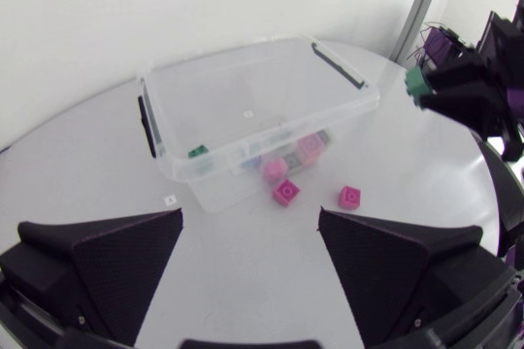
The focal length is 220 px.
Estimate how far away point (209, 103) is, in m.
0.36
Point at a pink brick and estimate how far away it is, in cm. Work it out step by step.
Location: (285, 192)
Edges: (277, 201), (292, 183)
Size in the image = sqrt((292 - 277)^2 + (201 - 183)^2) = 23 px
Real size: about 3.8 cm
Distance = focal length * real size / size in the image = 220 * 3.8 / 23 = 36.3 cm
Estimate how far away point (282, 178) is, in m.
0.36
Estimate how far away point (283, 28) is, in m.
0.63
